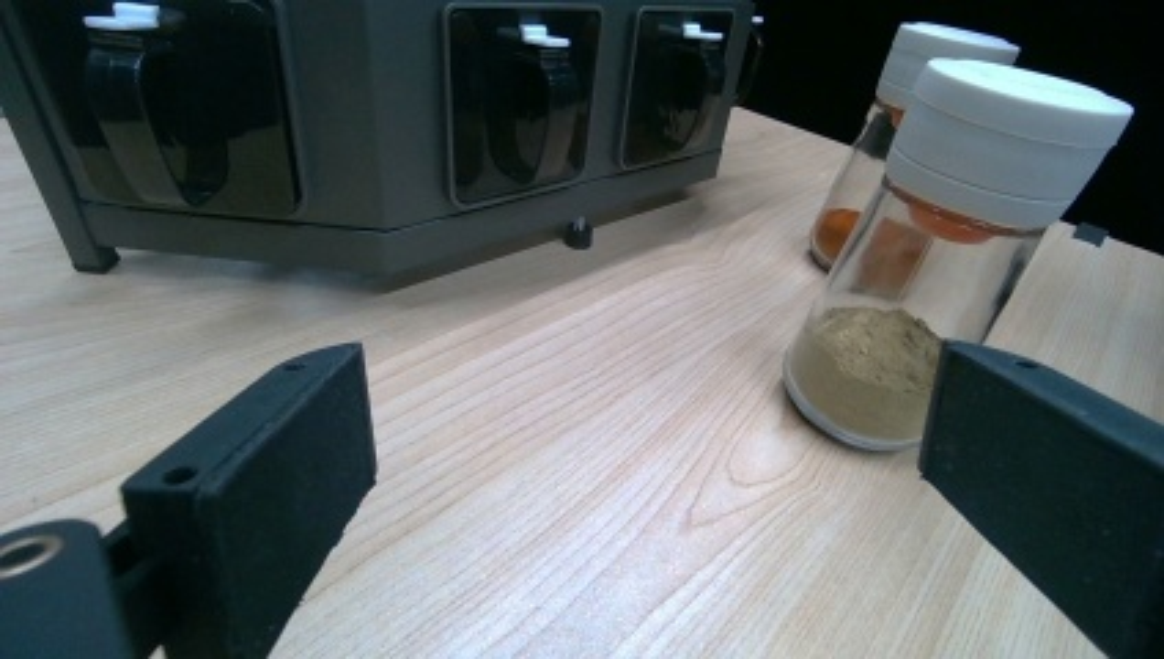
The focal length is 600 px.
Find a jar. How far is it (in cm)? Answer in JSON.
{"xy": [1008, 133], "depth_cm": 16.2}
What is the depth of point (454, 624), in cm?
15.4
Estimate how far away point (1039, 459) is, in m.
0.07
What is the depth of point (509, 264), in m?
0.31
